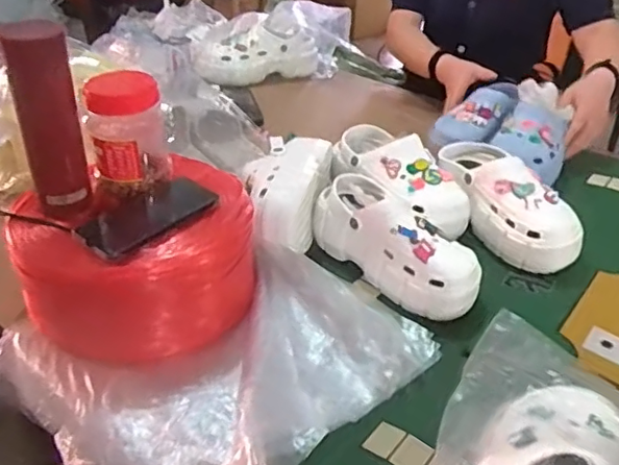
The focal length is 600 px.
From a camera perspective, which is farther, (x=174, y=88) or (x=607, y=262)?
(x=174, y=88)

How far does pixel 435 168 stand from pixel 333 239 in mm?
193

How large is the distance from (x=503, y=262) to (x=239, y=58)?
0.771m

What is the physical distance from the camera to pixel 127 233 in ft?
2.500

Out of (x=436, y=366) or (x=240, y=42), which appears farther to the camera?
(x=240, y=42)

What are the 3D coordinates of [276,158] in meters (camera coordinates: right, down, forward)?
(-0.049, -0.109, 0.896)

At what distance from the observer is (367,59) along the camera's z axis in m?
1.712

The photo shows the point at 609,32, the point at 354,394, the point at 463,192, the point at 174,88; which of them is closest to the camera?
the point at 354,394

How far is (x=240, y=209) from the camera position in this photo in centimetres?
72.1

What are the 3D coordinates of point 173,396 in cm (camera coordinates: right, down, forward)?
(-14.6, 17.6, 64.9)

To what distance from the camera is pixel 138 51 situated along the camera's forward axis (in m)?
1.240

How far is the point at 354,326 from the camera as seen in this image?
0.712 m

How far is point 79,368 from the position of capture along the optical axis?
675 mm

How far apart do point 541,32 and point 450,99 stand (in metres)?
0.383

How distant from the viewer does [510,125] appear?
1034mm

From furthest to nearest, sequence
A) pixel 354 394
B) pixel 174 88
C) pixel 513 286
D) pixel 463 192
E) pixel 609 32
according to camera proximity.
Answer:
pixel 609 32 > pixel 174 88 > pixel 463 192 > pixel 513 286 > pixel 354 394

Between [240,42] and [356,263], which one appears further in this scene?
[240,42]

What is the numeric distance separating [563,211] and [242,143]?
51.7 cm

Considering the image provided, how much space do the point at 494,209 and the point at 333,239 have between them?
0.763 feet

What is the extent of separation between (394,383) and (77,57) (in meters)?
0.713

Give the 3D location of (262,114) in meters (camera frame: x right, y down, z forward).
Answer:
(-0.095, -0.238, 1.205)

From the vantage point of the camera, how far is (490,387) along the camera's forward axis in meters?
0.596

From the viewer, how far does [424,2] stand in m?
1.445
